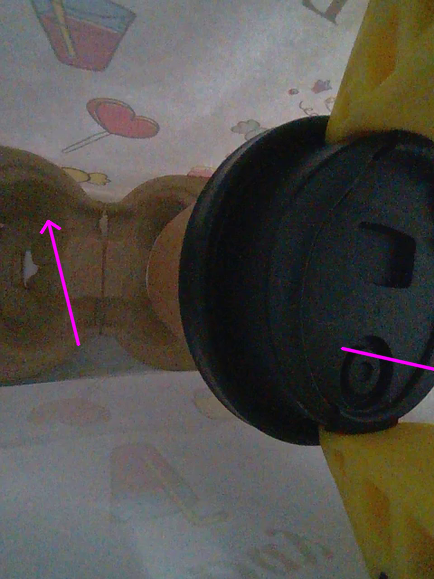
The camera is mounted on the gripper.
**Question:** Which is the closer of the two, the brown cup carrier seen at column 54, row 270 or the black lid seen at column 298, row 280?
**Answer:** black lid

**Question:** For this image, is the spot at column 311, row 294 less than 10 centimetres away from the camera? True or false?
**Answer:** true

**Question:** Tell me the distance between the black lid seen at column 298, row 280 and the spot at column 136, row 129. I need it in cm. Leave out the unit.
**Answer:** 12.4

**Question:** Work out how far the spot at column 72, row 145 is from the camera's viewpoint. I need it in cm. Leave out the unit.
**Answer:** 17.0

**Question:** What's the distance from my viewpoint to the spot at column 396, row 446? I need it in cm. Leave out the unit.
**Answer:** 7.4

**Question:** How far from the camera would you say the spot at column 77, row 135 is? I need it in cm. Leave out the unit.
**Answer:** 16.1

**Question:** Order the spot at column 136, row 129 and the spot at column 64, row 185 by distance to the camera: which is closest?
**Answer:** spot at column 136, row 129

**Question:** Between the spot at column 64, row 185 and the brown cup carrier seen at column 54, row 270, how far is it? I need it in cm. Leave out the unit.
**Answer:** 4.6

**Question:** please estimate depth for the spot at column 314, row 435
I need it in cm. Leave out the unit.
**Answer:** 9.0

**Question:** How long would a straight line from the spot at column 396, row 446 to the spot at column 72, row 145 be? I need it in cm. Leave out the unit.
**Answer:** 17.8

